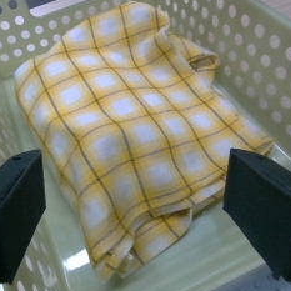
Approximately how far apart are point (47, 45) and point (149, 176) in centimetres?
19.9

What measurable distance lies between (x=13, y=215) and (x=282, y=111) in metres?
0.20

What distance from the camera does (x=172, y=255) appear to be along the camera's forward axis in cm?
18.3

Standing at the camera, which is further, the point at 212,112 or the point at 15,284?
the point at 212,112

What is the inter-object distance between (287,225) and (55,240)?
15.8 cm

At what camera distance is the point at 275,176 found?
84 mm

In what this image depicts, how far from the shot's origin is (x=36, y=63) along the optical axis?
0.713ft

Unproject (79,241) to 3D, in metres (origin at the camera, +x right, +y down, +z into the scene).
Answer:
(-0.047, 0.068, 0.187)

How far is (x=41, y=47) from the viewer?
0.28m

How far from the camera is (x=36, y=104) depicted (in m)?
0.20

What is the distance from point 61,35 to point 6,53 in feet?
0.20

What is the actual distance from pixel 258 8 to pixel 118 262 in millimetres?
193

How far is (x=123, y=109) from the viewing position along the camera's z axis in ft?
0.65

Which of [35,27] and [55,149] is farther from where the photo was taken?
[35,27]

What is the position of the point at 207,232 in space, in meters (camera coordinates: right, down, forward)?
(0.042, 0.060, 0.192)

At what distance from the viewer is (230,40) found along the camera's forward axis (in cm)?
23.1

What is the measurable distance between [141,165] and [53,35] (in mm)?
191

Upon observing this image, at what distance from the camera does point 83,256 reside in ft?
0.59

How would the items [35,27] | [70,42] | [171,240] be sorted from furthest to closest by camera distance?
1. [35,27]
2. [70,42]
3. [171,240]

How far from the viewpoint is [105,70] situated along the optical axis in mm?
218

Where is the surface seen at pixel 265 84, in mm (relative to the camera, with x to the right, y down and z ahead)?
(90, -46, 217)

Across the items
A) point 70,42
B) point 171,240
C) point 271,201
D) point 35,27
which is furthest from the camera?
point 35,27
